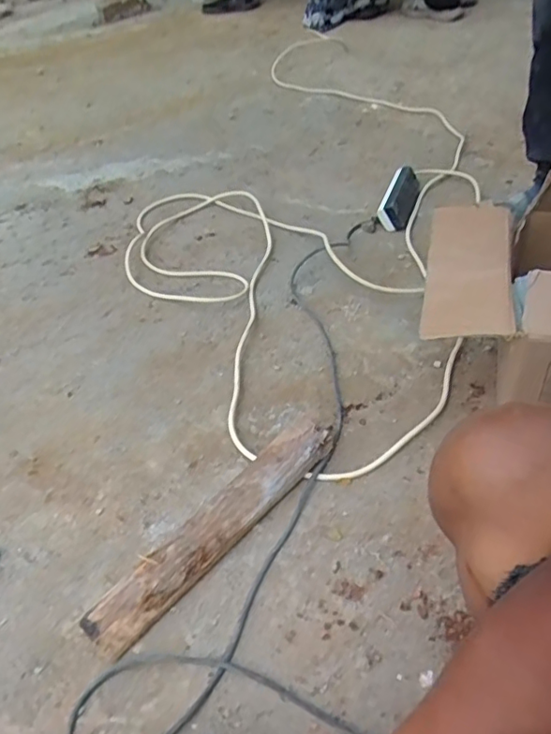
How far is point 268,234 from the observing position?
132.0cm

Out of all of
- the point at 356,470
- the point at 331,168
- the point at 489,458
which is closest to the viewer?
the point at 489,458

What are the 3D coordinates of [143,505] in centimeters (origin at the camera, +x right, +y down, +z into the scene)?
(-18.8, 19.8, 80.8)

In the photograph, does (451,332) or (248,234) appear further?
(248,234)

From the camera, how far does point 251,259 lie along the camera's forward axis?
125.2cm

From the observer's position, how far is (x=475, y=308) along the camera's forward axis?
2.326 ft

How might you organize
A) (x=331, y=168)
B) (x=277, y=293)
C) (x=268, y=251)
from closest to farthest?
(x=277, y=293) < (x=268, y=251) < (x=331, y=168)

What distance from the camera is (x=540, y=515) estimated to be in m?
0.334

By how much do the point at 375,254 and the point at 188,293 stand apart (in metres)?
0.397

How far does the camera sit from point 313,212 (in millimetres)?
1382

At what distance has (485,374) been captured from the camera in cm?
91.2

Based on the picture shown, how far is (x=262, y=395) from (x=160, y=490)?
9.01 inches

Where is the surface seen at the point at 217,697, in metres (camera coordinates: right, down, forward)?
(-0.063, 0.361, 0.615)

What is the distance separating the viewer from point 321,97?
6.383ft

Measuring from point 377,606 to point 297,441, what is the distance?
24.0 cm

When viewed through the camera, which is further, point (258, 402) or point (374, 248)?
point (374, 248)

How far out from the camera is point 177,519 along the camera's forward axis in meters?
0.781

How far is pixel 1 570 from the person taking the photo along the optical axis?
75.3 centimetres

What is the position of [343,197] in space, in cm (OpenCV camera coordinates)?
(17.1, -42.9, 142.3)

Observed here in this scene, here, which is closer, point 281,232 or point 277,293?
point 277,293

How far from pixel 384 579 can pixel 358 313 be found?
51.6 cm

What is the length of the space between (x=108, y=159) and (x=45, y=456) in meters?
1.227

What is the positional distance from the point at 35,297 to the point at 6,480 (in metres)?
0.520
